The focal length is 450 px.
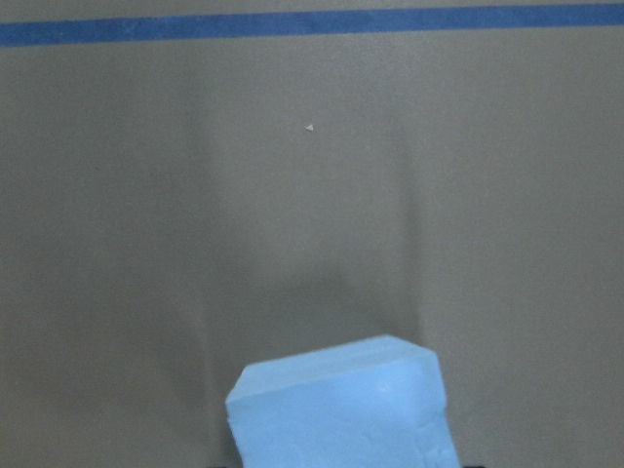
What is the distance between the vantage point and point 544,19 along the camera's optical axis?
0.197m

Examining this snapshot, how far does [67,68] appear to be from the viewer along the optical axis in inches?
7.19

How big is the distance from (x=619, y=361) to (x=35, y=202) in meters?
0.249

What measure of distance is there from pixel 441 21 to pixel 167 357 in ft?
0.591

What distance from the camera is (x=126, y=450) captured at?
17.5 centimetres

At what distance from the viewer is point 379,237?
187mm

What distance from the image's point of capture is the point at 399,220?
18.8 cm

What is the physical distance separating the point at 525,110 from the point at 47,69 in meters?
0.199

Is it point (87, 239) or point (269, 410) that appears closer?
point (269, 410)

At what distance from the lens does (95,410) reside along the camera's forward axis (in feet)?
0.575

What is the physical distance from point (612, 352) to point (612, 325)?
11mm

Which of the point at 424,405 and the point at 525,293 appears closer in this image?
the point at 424,405

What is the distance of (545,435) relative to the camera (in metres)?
0.187

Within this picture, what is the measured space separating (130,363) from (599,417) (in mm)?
194

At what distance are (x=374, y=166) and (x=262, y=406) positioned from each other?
10.7 cm

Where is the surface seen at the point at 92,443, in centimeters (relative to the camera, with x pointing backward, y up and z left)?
(-17.5, -8.0, 8.5)

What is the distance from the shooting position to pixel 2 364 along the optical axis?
0.174 m

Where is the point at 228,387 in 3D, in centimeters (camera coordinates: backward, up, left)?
(-17.9, -6.0, 3.3)

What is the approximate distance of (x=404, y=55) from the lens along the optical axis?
7.57 inches

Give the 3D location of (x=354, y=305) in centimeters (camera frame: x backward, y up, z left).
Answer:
(-18.4, -2.8, -1.7)

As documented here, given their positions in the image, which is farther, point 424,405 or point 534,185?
point 534,185
